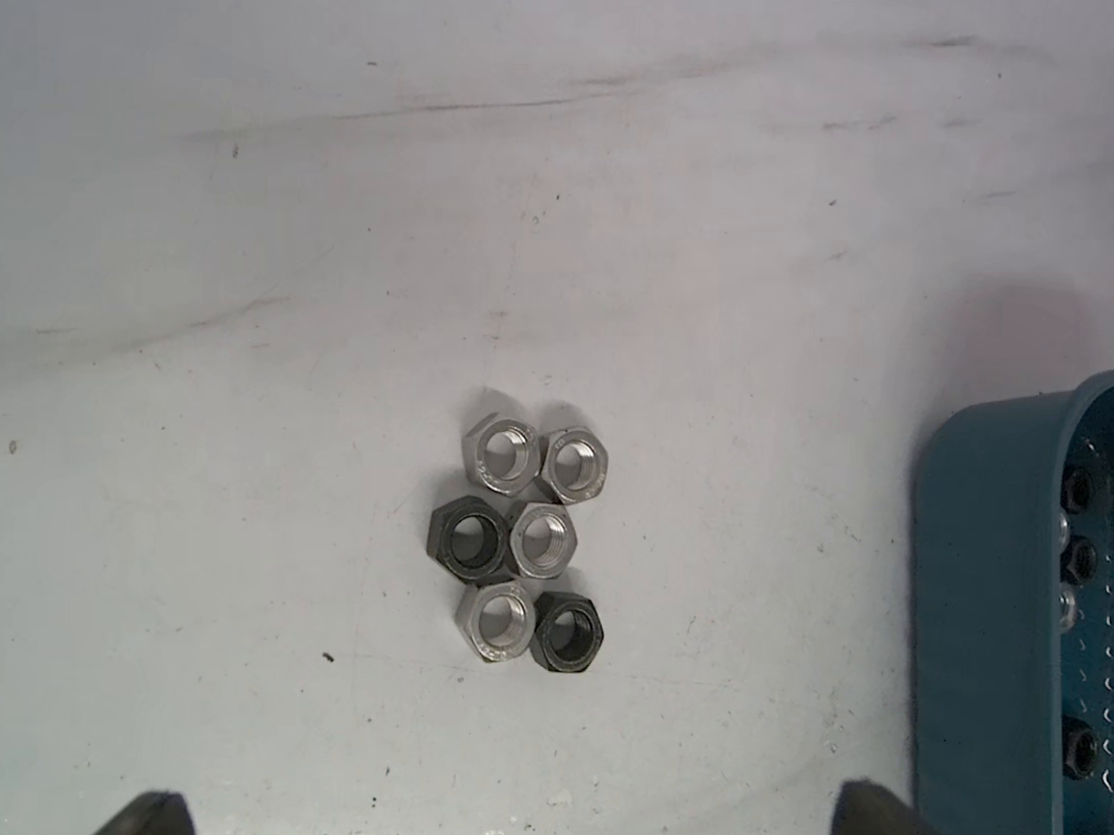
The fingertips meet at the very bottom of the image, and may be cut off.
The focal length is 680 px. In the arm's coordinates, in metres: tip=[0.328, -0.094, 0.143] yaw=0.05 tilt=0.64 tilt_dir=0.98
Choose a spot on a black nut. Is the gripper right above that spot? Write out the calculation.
Black nut: at (469, 537)
Going straight down, the gripper lands at: (323, 617)
Error right in the image ≈ 0.047 m
Error up in the image ≈ 0.021 m
Image right, in the arm's axes = (cos(yaw), sin(yaw)) = (cos(0.05), sin(0.05)) = (0.999, 0.050)
Image up, in the arm's axes = (-sin(yaw), cos(yaw)) = (-0.050, 0.999)
Move = error right × image right + error up × image up = 0.047 × (0.999, 0.050) + 0.021 × (-0.050, 0.999) = (0.046, 0.023) m
Goal = tip + move = (0.328, -0.094) + (0.046, 0.023) = (0.374, -0.071) m
Length of the move = √(0.046² + 0.023²) = 0.051 m
Lined up (within 0.02 m)? 0.051 ≥ 0.02, so no
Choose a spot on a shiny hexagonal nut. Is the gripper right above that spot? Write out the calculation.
Shiny hexagonal nut: at (495, 609)
Going straight down, the gripper lands at: (323, 617)
Error right in the image ≈ 0.057 m
Error up in the image ≈ -0.002 m
Image right, in the arm's axes = (cos(yaw), sin(yaw)) = (cos(0.05), sin(0.05)) = (0.999, 0.050)
Image up, in the arm's axes = (-sin(yaw), cos(yaw)) = (-0.050, 0.999)
Move = error right × image right + error up × image up = 0.057 × (0.999, 0.050) + (-0.002) × (-0.050, 0.999) = (0.057, 0.001) m
Goal = tip + move = (0.328, -0.094) + (0.057, 0.001) = (0.385, -0.093) m
Length of the move = √(0.057² + 0.001²) = 0.057 m
Lined up (within 0.02 m)? 0.057 ≥ 0.02, so no
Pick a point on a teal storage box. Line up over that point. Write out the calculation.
Teal storage box: at (1097, 736)
Going straight down, the gripper lands at: (323, 617)
Error right in the image ≈ 0.374 m
Error up in the image ≈ -0.087 m
Image right, in the arm's axes = (cos(yaw), sin(yaw)) = (cos(0.05), sin(0.05)) = (0.999, 0.050)
Image up, in the arm's axes = (-sin(yaw), cos(yaw)) = (-0.050, 0.999)
Move = error right × image right + error up × image up = 0.374 × (0.999, 0.050) + (-0.087) × (-0.050, 0.999) = (0.378, -0.068) m
Goal = tip + move = (0.328, -0.094) + (0.378, -0.068) = (0.706, -0.162) m
Length of the move = √(0.378² + (-0.068)²) = 0.384 m
Lined up before moving (within 0.02 m)? 0.384 ≥ 0.02, so no
